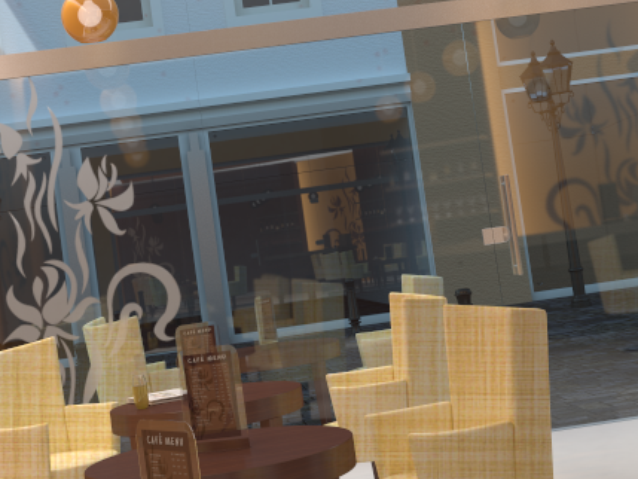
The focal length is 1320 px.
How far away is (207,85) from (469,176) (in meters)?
1.66

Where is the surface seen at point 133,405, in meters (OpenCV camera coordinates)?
(-0.85, 0.76, 6.07)

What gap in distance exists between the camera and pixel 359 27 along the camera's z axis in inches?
310

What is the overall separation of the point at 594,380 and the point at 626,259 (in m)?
0.75

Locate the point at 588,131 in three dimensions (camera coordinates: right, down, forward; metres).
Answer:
(1.63, -0.66, 8.04)

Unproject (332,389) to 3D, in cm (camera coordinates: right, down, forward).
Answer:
(6, 64, 571)

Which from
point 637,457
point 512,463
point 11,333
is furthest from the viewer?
point 11,333

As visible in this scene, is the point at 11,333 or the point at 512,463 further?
the point at 11,333

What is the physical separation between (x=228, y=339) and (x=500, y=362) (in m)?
3.33

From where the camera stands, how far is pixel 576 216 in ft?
26.3

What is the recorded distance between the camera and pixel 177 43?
7.77 m

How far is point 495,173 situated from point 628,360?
137 cm

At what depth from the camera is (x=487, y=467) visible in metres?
4.12

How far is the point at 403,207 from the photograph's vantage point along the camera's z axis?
7907 mm

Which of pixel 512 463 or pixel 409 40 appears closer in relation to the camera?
pixel 512 463

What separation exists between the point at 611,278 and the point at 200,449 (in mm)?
4316

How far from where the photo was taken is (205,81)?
25.6 feet

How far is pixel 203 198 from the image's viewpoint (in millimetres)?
7778

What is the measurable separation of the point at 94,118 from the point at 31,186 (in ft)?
1.78

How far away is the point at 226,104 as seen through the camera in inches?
307

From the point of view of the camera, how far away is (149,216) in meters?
7.74

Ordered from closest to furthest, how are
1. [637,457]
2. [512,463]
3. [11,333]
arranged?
[512,463]
[637,457]
[11,333]
